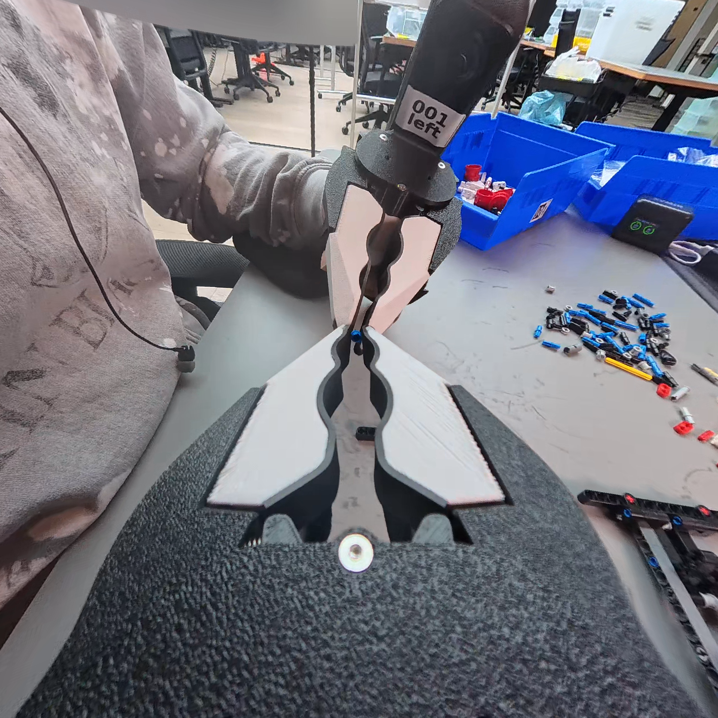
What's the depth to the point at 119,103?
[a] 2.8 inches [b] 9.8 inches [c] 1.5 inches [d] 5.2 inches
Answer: b
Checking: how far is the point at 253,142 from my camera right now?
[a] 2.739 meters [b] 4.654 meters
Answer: a
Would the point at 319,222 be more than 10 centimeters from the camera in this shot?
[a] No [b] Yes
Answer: b
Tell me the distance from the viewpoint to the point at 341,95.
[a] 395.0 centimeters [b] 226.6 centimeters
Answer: a
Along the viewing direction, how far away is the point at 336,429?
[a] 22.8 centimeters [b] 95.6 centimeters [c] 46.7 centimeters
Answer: a
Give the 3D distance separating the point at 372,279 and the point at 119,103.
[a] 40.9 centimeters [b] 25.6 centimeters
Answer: b
